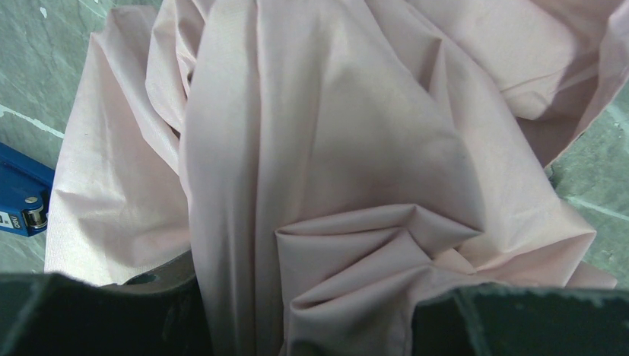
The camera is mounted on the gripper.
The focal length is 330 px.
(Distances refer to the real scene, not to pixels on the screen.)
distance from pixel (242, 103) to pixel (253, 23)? ~2.0 centimeters
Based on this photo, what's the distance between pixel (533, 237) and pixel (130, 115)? ~14.5 centimeters
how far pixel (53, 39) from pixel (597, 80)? ~22.5 centimeters
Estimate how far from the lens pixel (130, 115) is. ~12.4 centimeters
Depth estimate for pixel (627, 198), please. ~11.0 centimeters
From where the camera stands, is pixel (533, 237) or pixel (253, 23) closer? Pixel (253, 23)
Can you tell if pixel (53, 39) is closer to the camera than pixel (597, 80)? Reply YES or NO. NO
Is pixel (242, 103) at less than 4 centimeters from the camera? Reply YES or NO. NO
